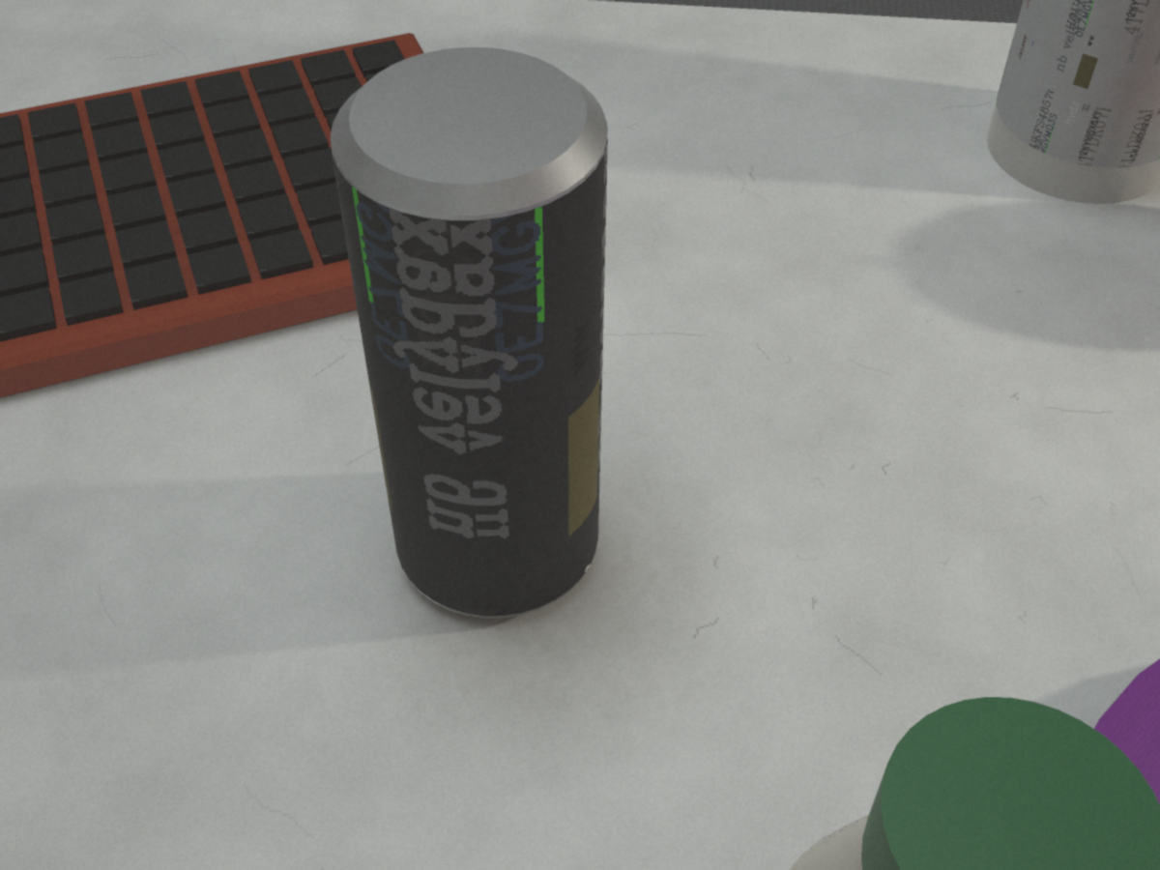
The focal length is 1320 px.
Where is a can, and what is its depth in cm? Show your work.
Pixel: (481, 317)
Edge pixels: (361, 332), (602, 332)
Apparent size = 602 - 361 = 241 px
Real size ≈ 5.1 cm
Distance from the camera = focal length · real size / apparent size = 1320 · 5.1 / 241 = 27.9 cm
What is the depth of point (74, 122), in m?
0.448
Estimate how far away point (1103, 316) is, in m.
0.410
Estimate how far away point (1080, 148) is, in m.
0.434
